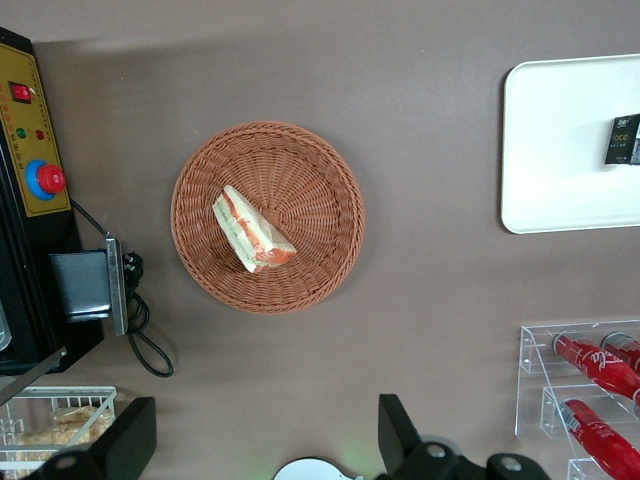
Checking the tray at x=559, y=150 against the spot at x=282, y=464, the farther from the camera turns out to be the spot at x=282, y=464.
Relative to the camera, the basket at x=320, y=179 sits at a depth of 615 millimetres.
The sandwich at x=252, y=230 sits 546 millimetres from the camera.
Of the spot at x=301, y=362 and the spot at x=519, y=458, the more distant from the viewpoint is the spot at x=301, y=362.
Looking through the camera, the spot at x=143, y=364 is about 680 millimetres away.
The image puts the spot at x=498, y=204 at a depth of 637 millimetres.
